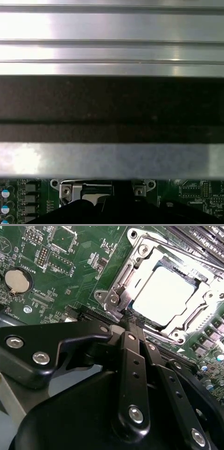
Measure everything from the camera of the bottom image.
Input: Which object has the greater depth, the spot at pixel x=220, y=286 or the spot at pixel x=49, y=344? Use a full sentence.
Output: Between the spot at pixel x=49, y=344 and the spot at pixel x=220, y=286, the one that lies farther from the camera is the spot at pixel x=220, y=286.
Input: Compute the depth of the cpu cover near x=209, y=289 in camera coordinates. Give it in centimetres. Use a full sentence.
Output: The camera is separated from the cpu cover near x=209, y=289 by 15.6 cm.
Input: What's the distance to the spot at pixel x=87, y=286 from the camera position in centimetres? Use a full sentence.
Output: The depth at the spot at pixel x=87, y=286 is 16.2 cm.
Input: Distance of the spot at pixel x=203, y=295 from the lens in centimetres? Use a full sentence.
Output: The camera's distance to the spot at pixel x=203, y=295 comes out to 15.9 cm.
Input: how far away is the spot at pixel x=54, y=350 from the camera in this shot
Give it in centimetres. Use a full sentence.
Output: From the lens, the spot at pixel x=54, y=350 is about 7.9 cm away.
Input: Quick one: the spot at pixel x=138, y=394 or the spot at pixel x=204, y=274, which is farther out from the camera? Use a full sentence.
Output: Ranking the spot at pixel x=204, y=274 and the spot at pixel x=138, y=394 by depth, the farther comes out as the spot at pixel x=204, y=274.
